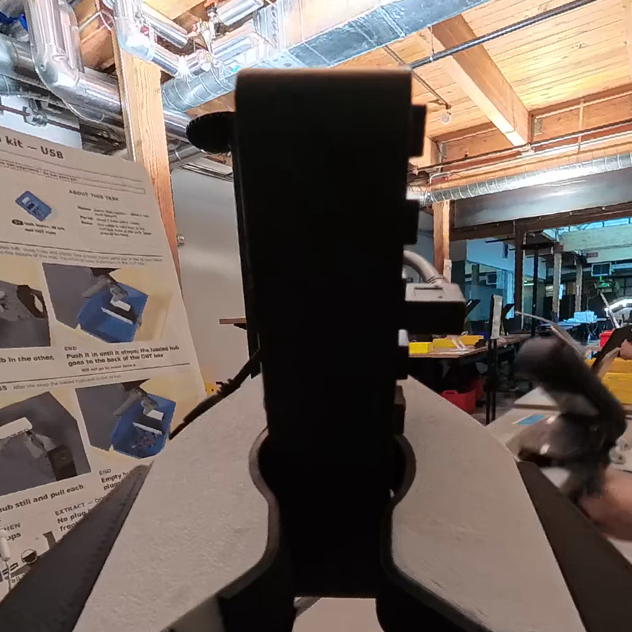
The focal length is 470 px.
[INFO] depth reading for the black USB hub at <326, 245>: 7 cm
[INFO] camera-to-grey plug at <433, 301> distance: 10 cm
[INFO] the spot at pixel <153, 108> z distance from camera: 326 cm
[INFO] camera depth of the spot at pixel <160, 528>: 7 cm
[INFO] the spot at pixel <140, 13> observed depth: 301 cm
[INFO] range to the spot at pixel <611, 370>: 207 cm
